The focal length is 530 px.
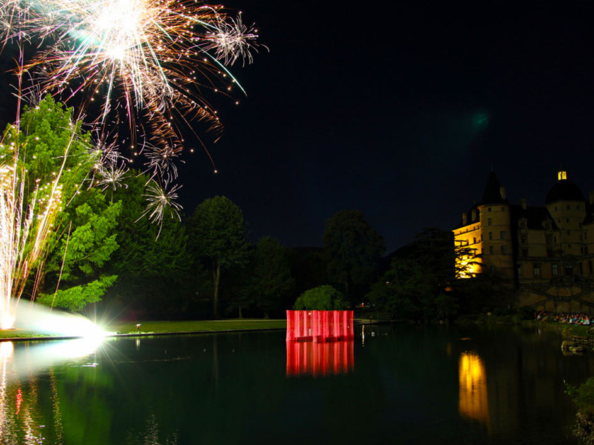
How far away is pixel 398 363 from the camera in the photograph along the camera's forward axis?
2126cm

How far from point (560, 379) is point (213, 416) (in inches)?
446

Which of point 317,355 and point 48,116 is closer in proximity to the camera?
point 317,355

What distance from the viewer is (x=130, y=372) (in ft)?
59.2

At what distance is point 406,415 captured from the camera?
11.9 meters

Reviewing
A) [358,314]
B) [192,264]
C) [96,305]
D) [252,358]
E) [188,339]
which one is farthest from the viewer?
[358,314]

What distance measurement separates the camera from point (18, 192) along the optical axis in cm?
3603

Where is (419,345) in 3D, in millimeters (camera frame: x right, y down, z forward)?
(6784, 6861, 29834)

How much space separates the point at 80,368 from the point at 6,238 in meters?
15.4

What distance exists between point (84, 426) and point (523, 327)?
48.0 m

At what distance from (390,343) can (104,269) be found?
87.3 ft

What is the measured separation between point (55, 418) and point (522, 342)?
1104 inches

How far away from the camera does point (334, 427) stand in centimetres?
1079

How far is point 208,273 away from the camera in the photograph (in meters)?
65.8

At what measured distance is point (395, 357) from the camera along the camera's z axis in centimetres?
2364

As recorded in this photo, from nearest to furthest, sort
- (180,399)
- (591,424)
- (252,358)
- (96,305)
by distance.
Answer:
(591,424) → (180,399) → (252,358) → (96,305)

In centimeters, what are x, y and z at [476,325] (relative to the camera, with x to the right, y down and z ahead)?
(1876, 1081, 5624)

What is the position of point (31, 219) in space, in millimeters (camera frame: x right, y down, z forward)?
(-16888, -198, 33815)

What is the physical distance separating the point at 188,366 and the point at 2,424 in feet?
31.8

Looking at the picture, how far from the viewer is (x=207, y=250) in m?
62.4

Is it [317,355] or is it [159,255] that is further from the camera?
[159,255]

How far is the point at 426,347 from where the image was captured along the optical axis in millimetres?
28648

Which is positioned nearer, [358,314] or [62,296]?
[62,296]
